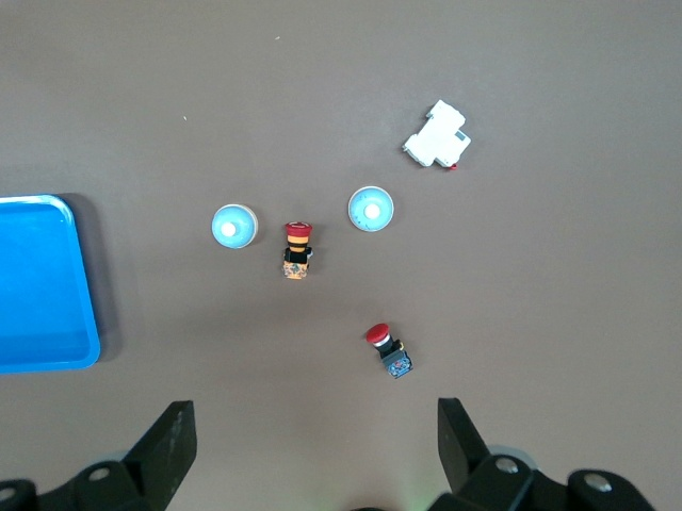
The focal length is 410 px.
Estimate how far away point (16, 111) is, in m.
0.57
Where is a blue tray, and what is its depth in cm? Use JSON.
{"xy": [48, 330], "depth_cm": 63.9}
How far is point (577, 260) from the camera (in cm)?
59.9
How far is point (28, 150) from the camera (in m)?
0.58
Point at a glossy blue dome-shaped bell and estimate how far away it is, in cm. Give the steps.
Location: (236, 223)
Edge pixels: (212, 226), (257, 226)
Size in the image = 257 - 212 = 45 px
True size ~ 6.0 cm
Distance from the camera = focal length * true size / size in the image = 410 * 6.0 / 45 = 54.7 cm
